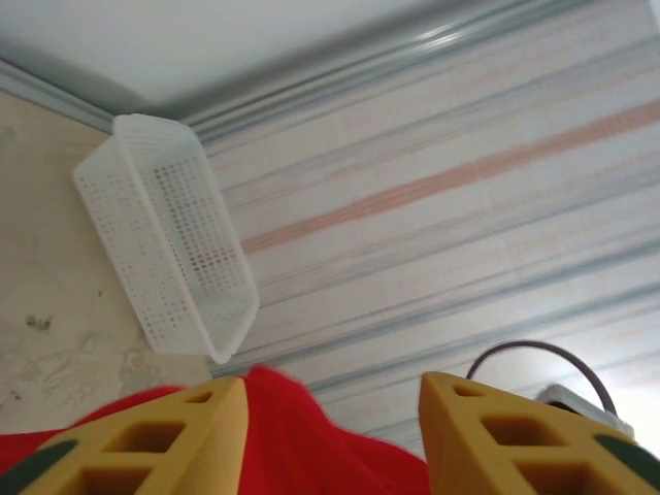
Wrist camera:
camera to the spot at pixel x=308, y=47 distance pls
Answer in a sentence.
It's about 753 millimeters away.
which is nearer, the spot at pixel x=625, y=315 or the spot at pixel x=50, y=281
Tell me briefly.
Going with the spot at pixel x=50, y=281.
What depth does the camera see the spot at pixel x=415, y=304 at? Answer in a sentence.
It's 750 millimeters away.
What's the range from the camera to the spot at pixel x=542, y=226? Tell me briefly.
Estimated at 722 millimeters.
